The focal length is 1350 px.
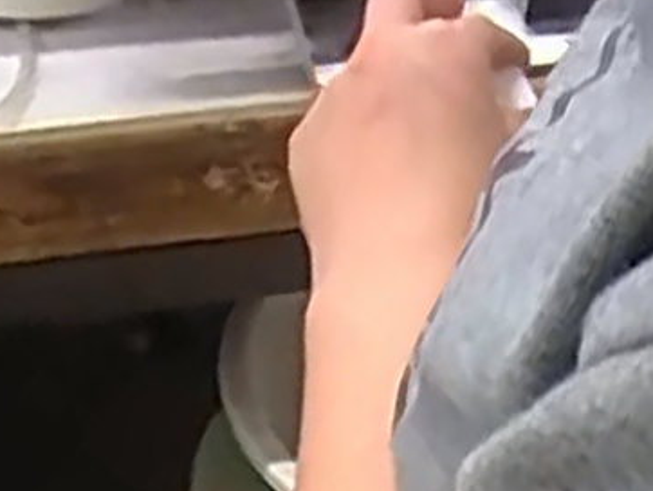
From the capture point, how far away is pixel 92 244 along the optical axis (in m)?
0.633

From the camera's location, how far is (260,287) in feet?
2.620

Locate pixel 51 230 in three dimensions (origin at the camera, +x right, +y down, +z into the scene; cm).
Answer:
(-12.2, -0.7, 62.2)

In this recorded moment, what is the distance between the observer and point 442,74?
0.396 metres

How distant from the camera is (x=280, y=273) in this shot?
0.802 meters

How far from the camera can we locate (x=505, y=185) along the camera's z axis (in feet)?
0.839

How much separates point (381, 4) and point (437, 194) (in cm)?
8.2

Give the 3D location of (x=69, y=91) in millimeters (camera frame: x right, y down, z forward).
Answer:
(-121, -73, 662)

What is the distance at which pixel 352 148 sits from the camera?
0.401 metres

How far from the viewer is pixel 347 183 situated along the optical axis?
39.7 cm

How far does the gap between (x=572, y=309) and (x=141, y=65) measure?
542mm

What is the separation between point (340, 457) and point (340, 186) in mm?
91

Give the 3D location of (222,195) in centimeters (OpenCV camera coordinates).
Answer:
(-4.7, -2.2, 62.7)

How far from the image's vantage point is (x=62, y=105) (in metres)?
0.652

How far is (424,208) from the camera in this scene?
0.382 meters
